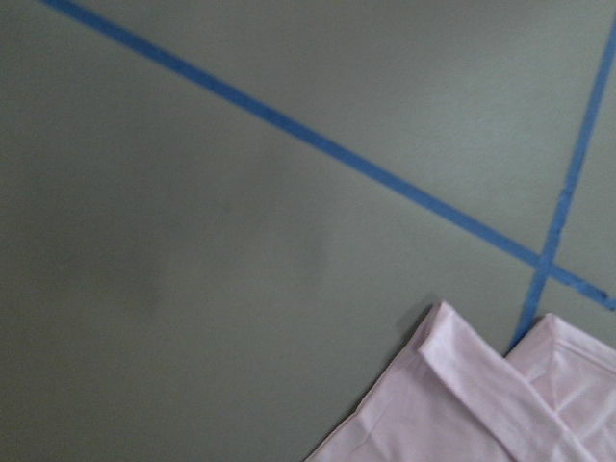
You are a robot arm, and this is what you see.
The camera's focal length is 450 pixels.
| the spot at pixel [131, 26] distance to camera (centimeters) | 26.6 |
| direct distance the spot at pixel [424, 332]–the spot at pixel [460, 306] (centimeters) | 3.0 |
| depth gap the spot at pixel [461, 84] vs the spot at pixel [74, 383] (centimeters) | 7.6 |
| viewer distance to the spot at pixel [335, 446] (centimeters) | 25.2 |
